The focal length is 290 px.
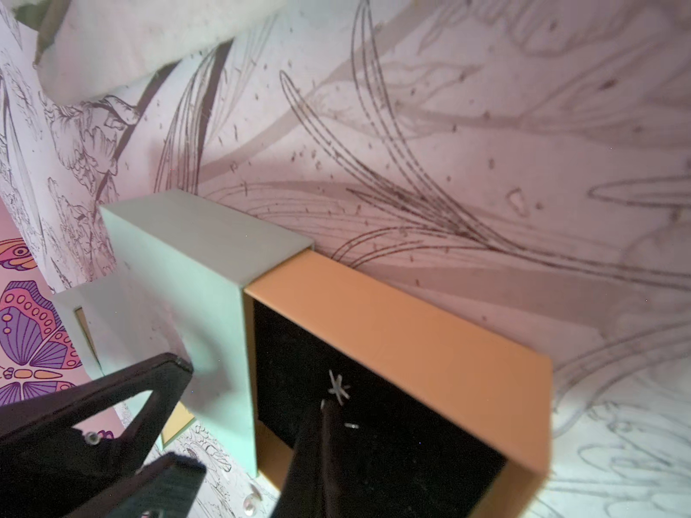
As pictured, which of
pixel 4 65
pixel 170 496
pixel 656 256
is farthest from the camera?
pixel 4 65

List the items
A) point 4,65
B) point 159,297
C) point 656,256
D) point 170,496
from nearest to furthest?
point 656,256
point 170,496
point 159,297
point 4,65

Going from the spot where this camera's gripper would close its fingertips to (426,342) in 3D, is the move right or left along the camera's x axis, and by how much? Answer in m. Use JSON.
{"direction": "right", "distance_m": 0.028}

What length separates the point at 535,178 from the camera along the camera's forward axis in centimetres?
6.7

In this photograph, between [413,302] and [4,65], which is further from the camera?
[4,65]

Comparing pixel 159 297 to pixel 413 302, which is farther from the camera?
pixel 159 297

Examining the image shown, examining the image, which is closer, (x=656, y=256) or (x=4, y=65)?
(x=656, y=256)

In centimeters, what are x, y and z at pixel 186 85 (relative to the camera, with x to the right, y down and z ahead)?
(-6.5, -6.7, 11.4)

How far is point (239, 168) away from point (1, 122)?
0.390 meters

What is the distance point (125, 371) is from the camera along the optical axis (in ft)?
0.358

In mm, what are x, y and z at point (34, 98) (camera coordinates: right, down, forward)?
(-249, -120, 210)

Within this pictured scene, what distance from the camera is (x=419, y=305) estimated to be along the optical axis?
0.088 meters

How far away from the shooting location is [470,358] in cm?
7.4

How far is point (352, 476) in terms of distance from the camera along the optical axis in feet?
0.219

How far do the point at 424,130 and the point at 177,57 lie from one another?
9.3cm

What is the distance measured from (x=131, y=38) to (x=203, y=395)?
0.140 metres

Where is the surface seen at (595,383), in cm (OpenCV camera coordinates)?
(5.9, 2.8, 7.5)

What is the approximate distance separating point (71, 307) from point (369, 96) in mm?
296

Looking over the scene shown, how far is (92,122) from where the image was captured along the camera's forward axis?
169 millimetres

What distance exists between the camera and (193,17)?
0.085 meters

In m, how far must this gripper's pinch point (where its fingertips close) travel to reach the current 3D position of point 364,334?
0.040

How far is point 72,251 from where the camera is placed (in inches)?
11.73

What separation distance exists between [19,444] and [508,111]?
0.586ft

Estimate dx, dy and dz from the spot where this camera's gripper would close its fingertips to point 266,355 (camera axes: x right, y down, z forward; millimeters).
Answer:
(-21, -17, 8)

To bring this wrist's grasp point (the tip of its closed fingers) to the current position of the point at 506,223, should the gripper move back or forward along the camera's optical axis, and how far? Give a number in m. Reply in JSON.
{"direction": "back", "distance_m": 0.023}

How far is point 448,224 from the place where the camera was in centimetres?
8.0

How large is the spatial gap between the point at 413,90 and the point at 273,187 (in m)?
0.058
